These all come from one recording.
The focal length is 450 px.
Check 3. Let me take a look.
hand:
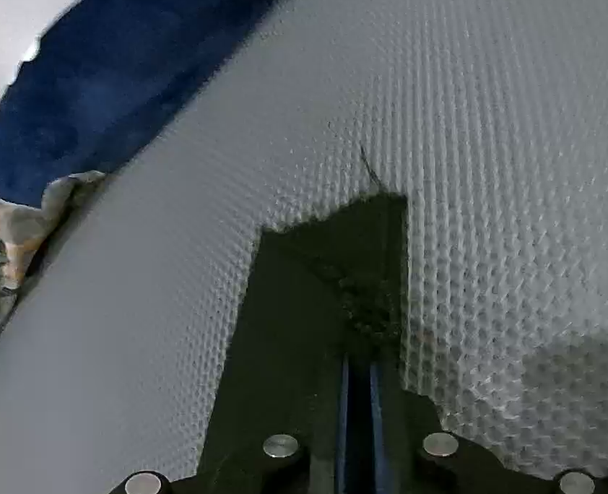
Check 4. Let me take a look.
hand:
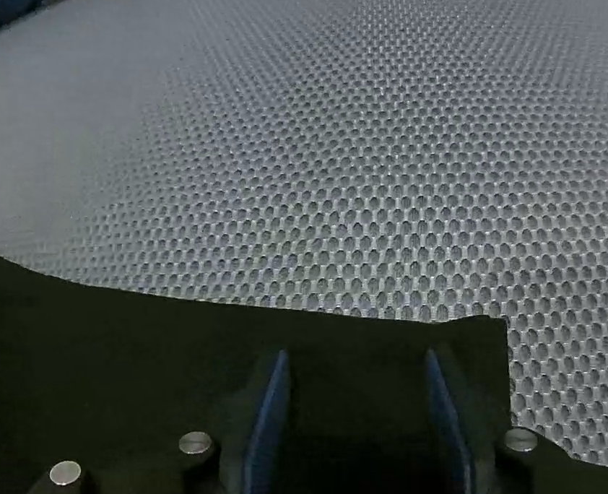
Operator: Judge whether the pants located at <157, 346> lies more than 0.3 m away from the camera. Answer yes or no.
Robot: No.
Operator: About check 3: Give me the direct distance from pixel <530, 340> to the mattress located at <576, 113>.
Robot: 0.088 m.
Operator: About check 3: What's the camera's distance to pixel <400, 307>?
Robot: 0.160 m.
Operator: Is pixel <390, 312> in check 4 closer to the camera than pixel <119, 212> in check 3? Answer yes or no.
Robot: Yes.
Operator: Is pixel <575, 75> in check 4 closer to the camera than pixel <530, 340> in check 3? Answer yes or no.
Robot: No.
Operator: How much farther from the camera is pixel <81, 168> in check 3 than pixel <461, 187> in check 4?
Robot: 0.192 m.
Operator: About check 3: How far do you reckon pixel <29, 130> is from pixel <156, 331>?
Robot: 0.225 m.
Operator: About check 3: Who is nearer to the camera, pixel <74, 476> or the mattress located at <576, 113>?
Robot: The mattress located at <576, 113>.
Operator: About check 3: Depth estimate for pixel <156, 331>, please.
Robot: 0.259 m.
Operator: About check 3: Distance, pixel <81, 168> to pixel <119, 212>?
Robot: 0.063 m.
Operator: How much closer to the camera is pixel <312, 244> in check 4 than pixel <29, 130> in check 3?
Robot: 0.168 m.
